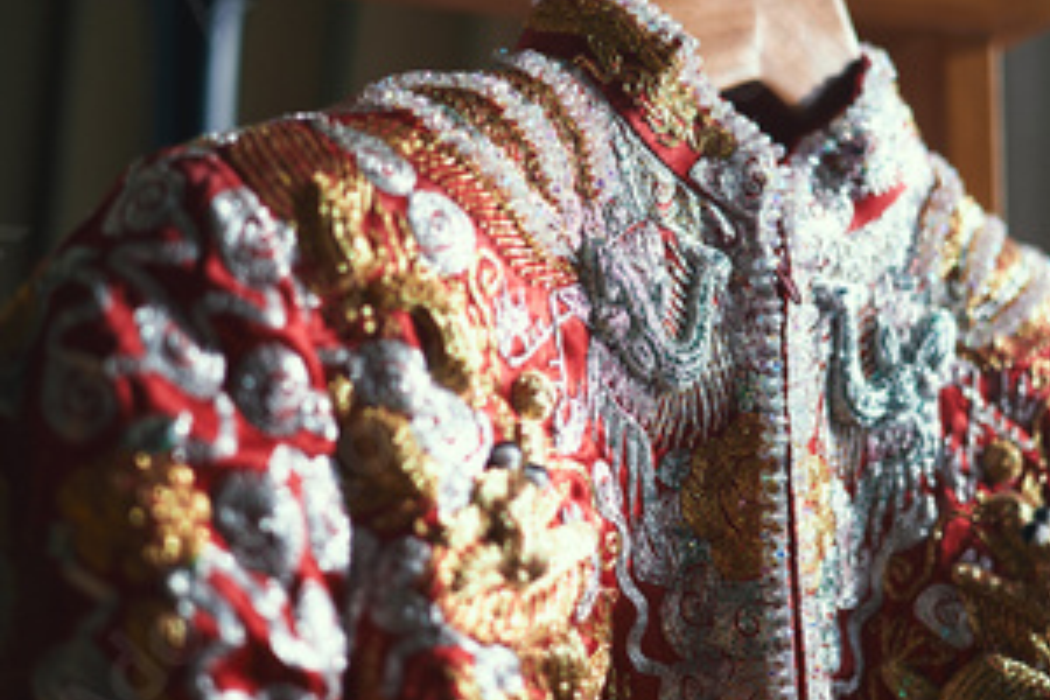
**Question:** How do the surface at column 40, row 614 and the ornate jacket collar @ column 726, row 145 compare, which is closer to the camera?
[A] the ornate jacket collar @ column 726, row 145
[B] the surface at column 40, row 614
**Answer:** [B] the surface at column 40, row 614

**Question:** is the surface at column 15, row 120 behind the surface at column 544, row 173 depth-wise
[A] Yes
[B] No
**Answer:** [A] Yes

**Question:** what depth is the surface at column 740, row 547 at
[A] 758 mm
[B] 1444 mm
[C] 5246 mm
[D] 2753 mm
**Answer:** [A] 758 mm

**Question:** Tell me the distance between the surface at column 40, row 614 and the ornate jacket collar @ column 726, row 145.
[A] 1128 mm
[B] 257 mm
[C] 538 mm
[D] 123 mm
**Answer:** [B] 257 mm

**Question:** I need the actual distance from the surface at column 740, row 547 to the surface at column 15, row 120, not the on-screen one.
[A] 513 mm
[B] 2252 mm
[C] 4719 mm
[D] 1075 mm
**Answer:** [A] 513 mm

